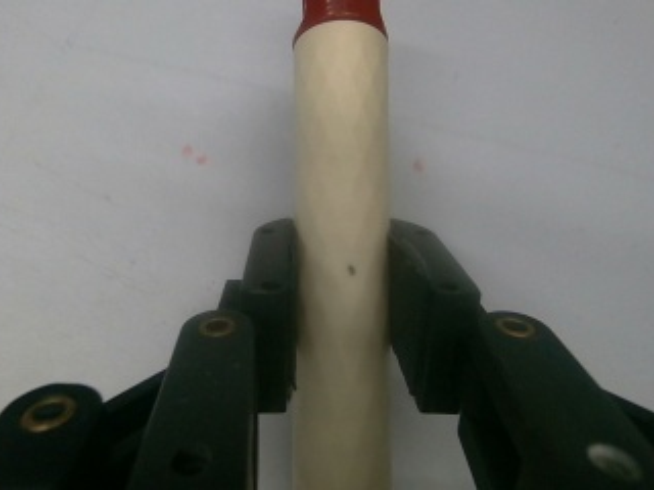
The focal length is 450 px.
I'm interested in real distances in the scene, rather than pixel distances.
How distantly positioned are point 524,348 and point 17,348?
0.127 metres

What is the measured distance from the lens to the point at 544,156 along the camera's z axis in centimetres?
15.1

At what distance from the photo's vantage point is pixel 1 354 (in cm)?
11.8

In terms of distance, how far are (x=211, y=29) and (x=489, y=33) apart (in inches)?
4.15

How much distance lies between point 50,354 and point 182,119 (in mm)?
85

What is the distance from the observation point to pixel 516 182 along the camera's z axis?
14.7cm

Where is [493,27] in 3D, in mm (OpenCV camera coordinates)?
(63, -83, 172)

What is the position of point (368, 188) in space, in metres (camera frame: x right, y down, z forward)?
(0.009, -0.012, 0.093)

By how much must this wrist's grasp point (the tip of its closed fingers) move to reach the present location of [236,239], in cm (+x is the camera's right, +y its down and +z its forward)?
(-3.1, -0.8, 2.2)

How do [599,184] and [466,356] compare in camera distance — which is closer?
[466,356]

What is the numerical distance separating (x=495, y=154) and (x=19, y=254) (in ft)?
0.506

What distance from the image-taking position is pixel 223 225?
0.136m

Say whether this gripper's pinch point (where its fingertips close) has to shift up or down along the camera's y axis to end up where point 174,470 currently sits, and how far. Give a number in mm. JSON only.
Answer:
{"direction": "down", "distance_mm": 18}

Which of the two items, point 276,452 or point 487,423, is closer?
point 487,423

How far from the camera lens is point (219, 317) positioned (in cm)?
7.4

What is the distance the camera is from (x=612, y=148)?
6.03 inches

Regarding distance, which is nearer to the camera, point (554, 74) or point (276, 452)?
point (276, 452)

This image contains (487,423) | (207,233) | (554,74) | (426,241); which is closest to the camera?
(487,423)

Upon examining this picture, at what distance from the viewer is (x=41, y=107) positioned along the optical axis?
0.150m

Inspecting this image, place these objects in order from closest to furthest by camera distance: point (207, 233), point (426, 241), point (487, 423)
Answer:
1. point (487, 423)
2. point (426, 241)
3. point (207, 233)

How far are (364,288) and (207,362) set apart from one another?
0.038 meters

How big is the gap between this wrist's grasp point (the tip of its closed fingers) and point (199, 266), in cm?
4.5

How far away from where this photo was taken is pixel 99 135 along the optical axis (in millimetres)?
146

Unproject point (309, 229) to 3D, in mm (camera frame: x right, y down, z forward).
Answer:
(-4, -3, 93)

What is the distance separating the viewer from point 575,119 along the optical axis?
0.516ft

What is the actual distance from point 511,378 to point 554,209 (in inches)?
3.86

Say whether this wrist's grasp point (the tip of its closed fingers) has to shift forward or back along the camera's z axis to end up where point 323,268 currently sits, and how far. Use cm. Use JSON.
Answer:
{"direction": "back", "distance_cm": 2.2}
